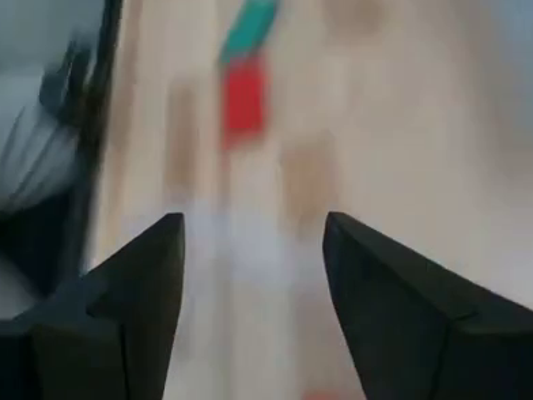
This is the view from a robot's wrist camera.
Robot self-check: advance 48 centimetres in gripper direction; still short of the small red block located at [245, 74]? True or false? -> False.
